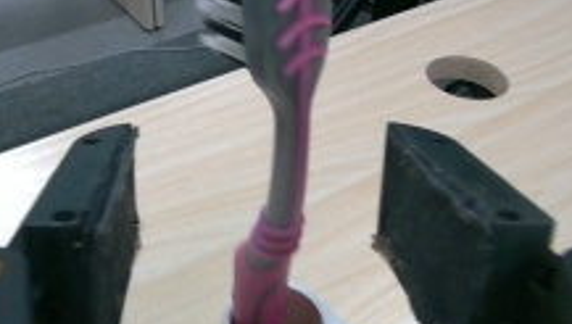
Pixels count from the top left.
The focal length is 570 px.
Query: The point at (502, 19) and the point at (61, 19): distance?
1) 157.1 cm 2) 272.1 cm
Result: 1) 157.1 cm
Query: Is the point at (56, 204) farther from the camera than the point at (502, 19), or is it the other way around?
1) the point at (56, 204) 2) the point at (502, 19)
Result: 2) the point at (502, 19)
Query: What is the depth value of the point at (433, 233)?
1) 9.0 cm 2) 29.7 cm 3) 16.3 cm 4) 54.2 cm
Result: 1) 9.0 cm
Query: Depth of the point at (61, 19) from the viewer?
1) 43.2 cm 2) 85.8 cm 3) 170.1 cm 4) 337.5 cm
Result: 3) 170.1 cm
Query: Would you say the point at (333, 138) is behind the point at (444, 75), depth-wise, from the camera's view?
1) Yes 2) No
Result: 2) No
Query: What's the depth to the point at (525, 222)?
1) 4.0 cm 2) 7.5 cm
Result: 2) 7.5 cm
